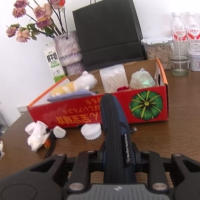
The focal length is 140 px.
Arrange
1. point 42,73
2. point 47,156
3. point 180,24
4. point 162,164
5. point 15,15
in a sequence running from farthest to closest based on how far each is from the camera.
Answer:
point 42,73 > point 15,15 > point 180,24 > point 47,156 > point 162,164

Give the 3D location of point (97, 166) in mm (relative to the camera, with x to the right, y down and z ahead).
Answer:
(-3, 45, 88)

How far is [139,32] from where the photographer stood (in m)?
0.484

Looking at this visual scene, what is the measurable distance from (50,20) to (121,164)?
605 mm

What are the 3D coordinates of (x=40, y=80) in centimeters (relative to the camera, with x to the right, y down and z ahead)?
(-42.4, -14.2, 93.6)

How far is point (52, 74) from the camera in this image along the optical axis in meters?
0.722

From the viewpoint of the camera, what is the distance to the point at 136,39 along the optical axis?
0.468 m

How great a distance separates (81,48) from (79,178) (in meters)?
0.590

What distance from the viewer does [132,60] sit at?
0.519 meters

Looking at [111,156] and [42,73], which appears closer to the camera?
[111,156]

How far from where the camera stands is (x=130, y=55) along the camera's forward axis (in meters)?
0.513

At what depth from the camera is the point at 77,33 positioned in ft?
1.825

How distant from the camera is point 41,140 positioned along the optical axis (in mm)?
288

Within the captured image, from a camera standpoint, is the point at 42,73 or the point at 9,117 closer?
the point at 42,73

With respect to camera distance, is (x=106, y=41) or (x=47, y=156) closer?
(x=47, y=156)

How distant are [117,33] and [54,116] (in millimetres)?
376

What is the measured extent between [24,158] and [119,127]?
282mm

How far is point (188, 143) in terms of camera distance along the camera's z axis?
0.604 feet

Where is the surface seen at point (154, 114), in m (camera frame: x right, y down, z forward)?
(0.097, 0.025, 0.238)

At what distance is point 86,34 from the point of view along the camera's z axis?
0.545 m

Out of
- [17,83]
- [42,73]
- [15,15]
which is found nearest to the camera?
[15,15]

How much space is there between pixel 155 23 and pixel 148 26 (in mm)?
34

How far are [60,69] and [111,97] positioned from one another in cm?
62.4
